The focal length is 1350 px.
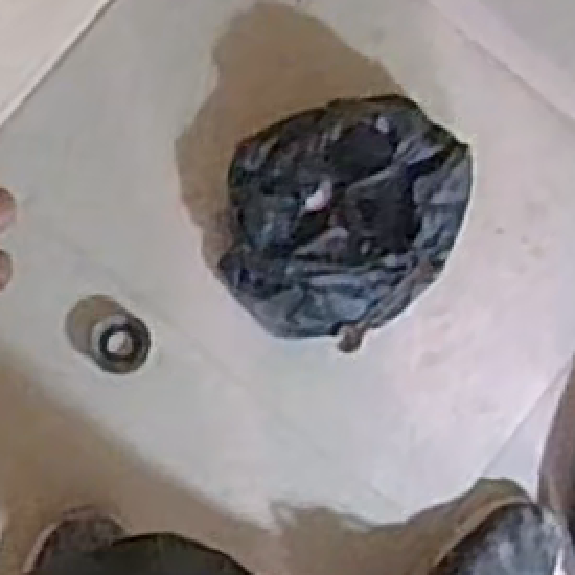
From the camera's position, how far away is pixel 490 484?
1350 millimetres

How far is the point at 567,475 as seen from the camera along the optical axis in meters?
1.348

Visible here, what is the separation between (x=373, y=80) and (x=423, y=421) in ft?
1.132

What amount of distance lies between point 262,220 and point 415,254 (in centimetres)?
15.6

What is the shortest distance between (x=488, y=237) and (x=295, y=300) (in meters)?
0.209

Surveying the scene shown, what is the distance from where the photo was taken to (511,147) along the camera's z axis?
4.487ft

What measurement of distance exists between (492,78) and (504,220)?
5.73 inches

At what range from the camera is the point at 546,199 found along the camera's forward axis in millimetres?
1368

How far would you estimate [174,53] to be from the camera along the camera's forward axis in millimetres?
1352

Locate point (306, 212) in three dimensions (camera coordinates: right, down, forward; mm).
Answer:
(19, -74, 1324)

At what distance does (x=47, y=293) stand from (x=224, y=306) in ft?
0.575

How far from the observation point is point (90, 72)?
4.391ft

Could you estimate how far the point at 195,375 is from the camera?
134.9cm

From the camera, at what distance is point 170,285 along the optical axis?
1353 mm

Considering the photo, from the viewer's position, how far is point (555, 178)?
1.367 m

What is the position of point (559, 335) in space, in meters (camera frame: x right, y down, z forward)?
(0.275, 0.048, 1.366)

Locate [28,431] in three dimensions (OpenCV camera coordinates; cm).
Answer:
(-24.8, 13.7, 130.9)

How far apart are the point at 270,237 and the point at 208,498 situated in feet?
0.854
